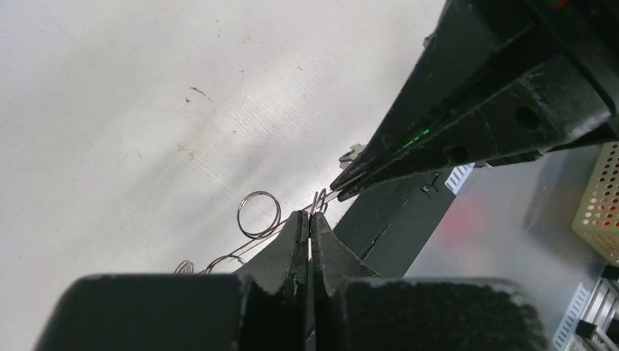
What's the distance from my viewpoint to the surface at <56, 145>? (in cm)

Approx. 31.1 cm.

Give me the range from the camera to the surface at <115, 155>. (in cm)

Approx. 32.9 cm.

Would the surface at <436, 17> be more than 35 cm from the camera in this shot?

Yes.

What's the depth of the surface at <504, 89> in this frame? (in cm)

Approx. 9.3 cm.

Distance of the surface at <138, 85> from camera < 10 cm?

No.

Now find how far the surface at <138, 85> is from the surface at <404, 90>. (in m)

Approx. 0.314 m.

